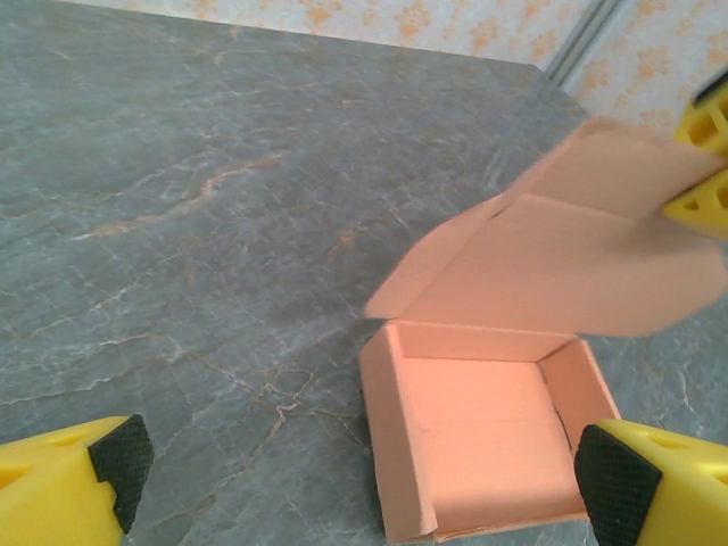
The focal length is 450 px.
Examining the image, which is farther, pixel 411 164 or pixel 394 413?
pixel 411 164

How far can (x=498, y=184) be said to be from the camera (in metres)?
0.489

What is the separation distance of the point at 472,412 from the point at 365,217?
0.179 m

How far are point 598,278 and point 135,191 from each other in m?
0.301

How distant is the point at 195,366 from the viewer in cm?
25.1

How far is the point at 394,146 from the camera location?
0.468m

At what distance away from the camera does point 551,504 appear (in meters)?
0.264

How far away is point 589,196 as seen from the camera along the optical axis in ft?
0.567

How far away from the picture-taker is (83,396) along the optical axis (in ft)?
0.729

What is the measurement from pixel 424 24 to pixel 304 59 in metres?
0.227

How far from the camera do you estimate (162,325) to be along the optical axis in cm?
25.9

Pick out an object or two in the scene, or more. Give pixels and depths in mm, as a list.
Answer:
- tray [489,432]: 278 mm

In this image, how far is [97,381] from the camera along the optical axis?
0.229 m

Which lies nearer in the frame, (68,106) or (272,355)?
(272,355)

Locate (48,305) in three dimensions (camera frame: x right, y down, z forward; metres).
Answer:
(-0.171, 0.017, 0.245)

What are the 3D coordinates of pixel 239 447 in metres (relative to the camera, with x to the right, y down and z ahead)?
(-0.062, 0.090, 0.232)

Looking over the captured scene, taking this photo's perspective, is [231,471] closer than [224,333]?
Yes

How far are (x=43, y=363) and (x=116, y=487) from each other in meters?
0.184
